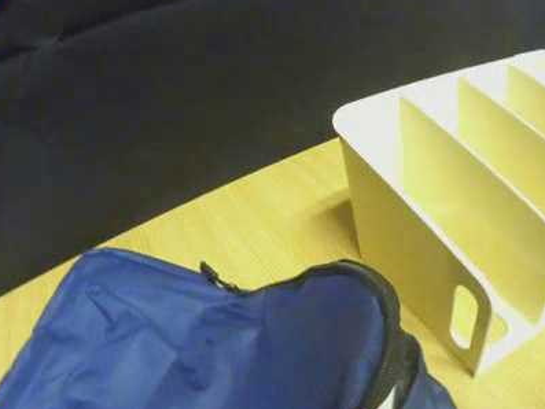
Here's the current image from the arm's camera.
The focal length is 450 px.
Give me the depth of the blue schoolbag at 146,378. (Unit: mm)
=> Estimated at 329 mm.
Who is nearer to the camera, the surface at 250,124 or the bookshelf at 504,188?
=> Going with the bookshelf at 504,188.
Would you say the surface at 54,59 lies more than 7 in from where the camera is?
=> Yes
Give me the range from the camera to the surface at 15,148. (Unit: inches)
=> Estimated at 18 in.
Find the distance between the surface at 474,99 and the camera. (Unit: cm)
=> Roughly 43 cm.
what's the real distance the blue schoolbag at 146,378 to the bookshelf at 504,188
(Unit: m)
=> My estimate is 0.35 m.
